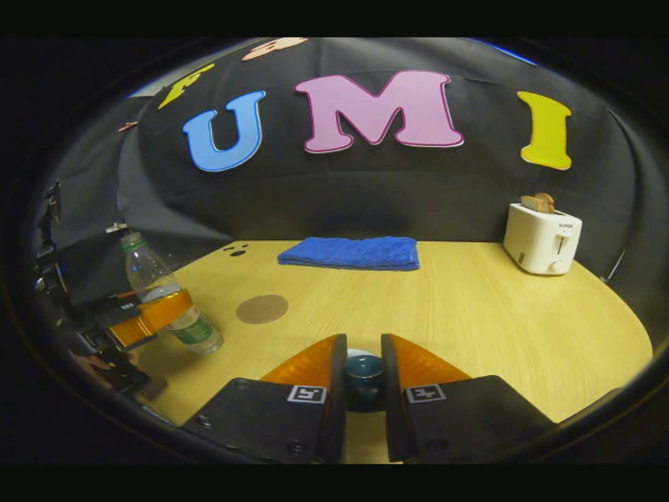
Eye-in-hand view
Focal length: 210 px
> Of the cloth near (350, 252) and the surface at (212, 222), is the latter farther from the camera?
Yes
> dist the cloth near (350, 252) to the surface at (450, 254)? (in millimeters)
Approximately 250 mm
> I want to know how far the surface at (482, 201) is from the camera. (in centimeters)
Approximately 42.0 cm
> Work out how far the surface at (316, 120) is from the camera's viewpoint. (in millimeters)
Approximately 398 mm
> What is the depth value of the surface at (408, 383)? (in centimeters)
Approximately 7.0 cm
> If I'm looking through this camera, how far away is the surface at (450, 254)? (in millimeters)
Approximately 466 mm
